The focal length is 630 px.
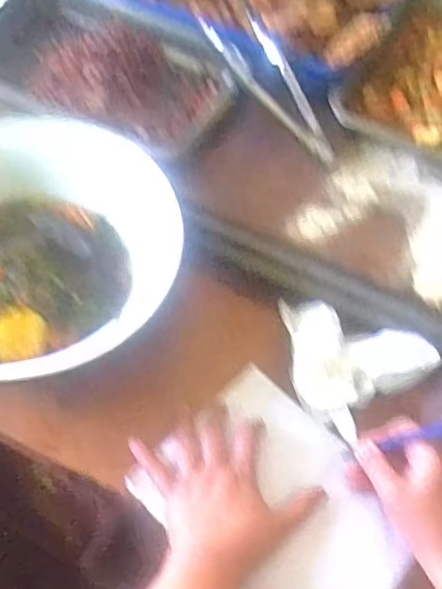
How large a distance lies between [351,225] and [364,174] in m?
0.075

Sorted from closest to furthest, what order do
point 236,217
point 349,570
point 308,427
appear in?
point 349,570 < point 308,427 < point 236,217

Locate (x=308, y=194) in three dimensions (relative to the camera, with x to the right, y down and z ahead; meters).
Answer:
(0.090, -0.103, 0.656)

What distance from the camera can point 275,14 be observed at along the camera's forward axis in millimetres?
713

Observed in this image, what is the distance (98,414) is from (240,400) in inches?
5.11

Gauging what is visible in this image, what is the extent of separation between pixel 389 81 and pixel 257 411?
41.5 centimetres

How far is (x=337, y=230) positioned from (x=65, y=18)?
0.423 meters

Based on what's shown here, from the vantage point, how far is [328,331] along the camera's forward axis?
22.86 inches

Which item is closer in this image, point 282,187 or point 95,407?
point 95,407

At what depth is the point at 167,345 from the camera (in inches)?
23.15

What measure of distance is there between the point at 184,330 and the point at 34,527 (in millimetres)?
713

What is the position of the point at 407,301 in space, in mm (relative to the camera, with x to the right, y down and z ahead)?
(178, 8, 597)

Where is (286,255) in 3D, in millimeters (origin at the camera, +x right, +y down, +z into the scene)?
(65, -38, 618)

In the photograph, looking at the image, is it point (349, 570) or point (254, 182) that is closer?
point (349, 570)

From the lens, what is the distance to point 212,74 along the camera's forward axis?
741 mm

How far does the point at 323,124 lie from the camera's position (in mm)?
693

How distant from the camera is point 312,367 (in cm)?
56.7

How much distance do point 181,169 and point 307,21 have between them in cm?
23.6

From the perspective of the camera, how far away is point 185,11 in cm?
75.8

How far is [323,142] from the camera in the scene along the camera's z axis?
67.4cm

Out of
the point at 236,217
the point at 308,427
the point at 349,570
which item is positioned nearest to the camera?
the point at 349,570

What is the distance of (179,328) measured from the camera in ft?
1.947

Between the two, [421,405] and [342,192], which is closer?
[421,405]
